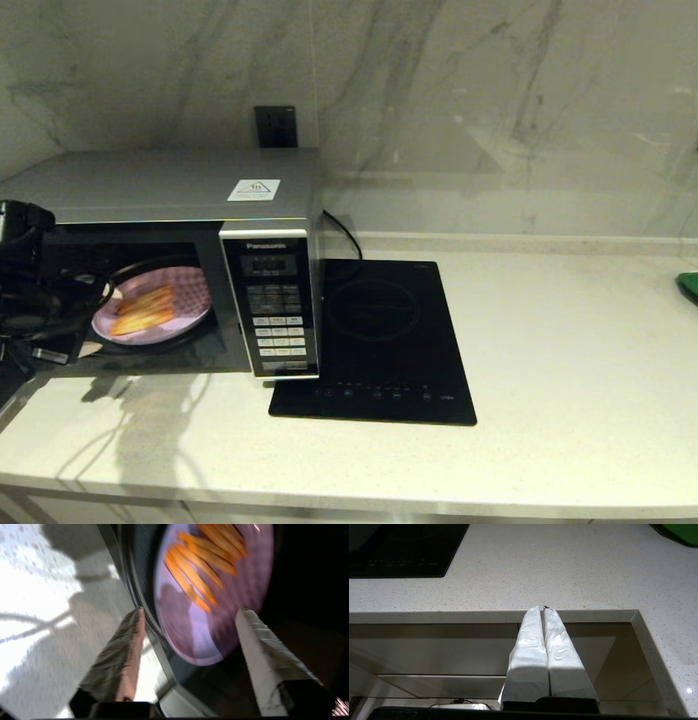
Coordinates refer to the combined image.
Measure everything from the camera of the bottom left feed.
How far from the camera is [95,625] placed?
21.8cm

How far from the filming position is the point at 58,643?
197 mm

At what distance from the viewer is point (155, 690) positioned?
31.4 cm

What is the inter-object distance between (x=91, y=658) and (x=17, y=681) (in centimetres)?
7.3

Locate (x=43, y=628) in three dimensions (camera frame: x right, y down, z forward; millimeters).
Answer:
(-136, 4, 183)

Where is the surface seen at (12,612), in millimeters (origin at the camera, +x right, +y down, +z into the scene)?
(-150, -11, 163)

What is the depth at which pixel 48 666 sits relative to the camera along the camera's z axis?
7.74 inches

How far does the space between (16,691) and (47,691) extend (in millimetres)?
28

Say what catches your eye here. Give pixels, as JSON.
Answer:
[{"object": "plate", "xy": [234, 605]}]

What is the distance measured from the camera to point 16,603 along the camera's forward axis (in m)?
0.163

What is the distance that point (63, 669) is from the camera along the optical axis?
209mm

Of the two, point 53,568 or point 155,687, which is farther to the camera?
point 155,687

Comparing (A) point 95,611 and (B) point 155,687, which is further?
(B) point 155,687

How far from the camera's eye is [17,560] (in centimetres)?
15.4

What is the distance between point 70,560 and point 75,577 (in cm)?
1.8

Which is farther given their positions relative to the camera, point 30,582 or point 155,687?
point 155,687

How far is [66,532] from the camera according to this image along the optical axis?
0.169 meters

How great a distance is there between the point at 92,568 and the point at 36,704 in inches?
6.62
